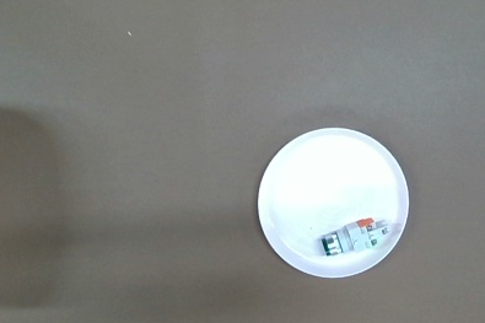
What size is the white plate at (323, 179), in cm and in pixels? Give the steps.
Real span ≈ 18.6 cm
Edges: (257, 203), (408, 203)
Span in the image = 408 − 257 = 151 px
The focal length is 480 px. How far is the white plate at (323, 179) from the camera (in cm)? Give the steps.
Distance = focal length × real span ÷ span in the image = 480 × 18.6 ÷ 151 = 59.1 cm
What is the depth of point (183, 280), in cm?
61.0
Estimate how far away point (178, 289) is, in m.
0.612
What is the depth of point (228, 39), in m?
0.571
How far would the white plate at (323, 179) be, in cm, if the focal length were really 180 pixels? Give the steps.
Distance = focal length × real span ÷ span in the image = 180 × 18.6 ÷ 151 = 22.2 cm
